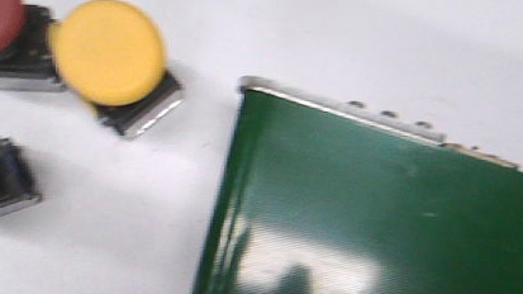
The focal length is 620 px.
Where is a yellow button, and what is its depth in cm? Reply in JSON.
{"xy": [109, 53], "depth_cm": 22.3}
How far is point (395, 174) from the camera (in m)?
0.241
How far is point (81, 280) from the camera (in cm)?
29.1
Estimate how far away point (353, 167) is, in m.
0.239
